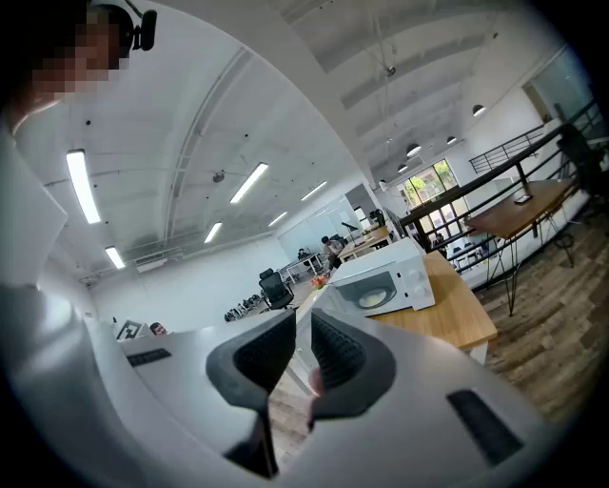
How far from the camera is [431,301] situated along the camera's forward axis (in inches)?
18.05

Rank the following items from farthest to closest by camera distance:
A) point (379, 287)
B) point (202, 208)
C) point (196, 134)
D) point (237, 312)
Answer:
point (237, 312), point (202, 208), point (196, 134), point (379, 287)

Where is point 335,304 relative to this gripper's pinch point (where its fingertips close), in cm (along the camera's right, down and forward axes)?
(15.8, 25.9, 57.3)

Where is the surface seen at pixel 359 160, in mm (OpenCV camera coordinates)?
(1019, -1538, 2411)

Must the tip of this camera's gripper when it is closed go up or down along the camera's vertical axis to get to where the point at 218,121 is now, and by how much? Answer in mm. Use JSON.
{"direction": "up", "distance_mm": 2039}

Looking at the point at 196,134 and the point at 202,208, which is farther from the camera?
the point at 202,208

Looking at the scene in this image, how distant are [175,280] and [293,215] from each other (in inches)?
203.22

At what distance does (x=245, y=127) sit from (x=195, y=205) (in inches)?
96.76

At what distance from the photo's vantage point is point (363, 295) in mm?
783

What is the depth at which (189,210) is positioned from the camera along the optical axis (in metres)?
3.31

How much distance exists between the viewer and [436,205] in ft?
3.51

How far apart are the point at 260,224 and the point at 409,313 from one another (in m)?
6.40

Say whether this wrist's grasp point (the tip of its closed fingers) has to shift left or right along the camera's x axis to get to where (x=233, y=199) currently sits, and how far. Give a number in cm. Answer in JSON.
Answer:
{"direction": "left", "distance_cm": 155.3}

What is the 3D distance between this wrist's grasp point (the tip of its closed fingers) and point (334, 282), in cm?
63.4

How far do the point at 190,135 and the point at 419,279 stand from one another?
2855mm

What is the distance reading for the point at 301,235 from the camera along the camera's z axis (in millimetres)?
6197

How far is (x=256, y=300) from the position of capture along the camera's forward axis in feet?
17.19

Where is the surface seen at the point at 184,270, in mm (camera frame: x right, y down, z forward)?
(-4092, 948, 3978)

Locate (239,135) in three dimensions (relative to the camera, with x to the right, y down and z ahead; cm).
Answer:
(-126.0, -203.4, 224.4)

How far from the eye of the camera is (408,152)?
127.44 inches

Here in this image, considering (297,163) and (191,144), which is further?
(297,163)

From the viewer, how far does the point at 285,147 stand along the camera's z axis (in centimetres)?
315.4

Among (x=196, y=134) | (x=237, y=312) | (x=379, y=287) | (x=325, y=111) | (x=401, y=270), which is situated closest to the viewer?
(x=401, y=270)

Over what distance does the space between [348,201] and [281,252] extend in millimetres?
3595

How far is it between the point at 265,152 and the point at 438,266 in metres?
3.70

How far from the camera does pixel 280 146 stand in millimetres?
3038

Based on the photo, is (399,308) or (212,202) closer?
(399,308)
